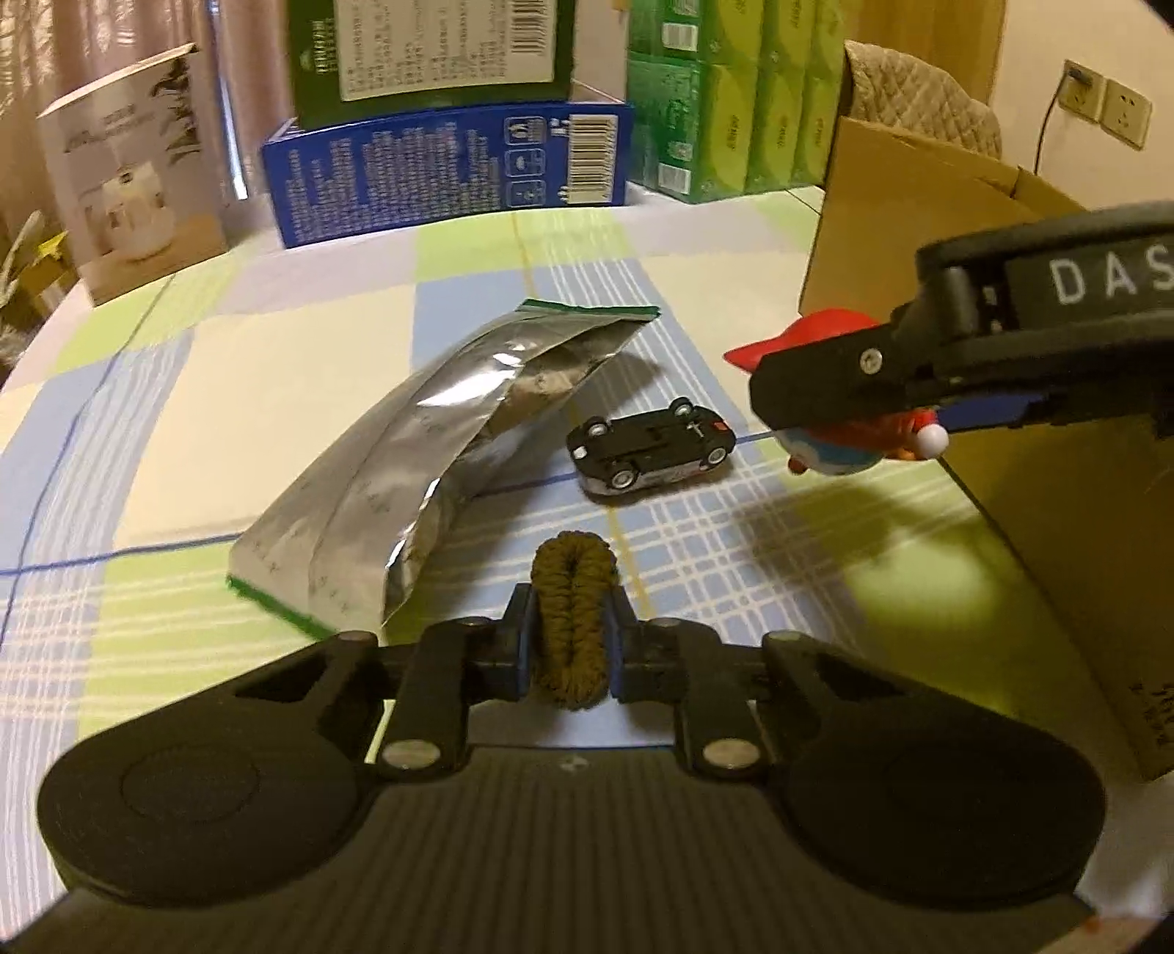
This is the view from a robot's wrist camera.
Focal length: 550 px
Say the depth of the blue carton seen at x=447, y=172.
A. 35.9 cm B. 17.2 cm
A
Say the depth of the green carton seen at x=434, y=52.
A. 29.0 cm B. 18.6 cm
A
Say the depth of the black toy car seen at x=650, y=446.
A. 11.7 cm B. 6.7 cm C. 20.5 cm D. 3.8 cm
C
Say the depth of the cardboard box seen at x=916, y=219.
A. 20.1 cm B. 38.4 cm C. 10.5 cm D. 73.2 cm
A
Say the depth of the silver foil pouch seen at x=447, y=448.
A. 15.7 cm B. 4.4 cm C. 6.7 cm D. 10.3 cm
A
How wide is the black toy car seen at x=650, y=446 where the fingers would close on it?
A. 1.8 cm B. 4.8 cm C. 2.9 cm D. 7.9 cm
C
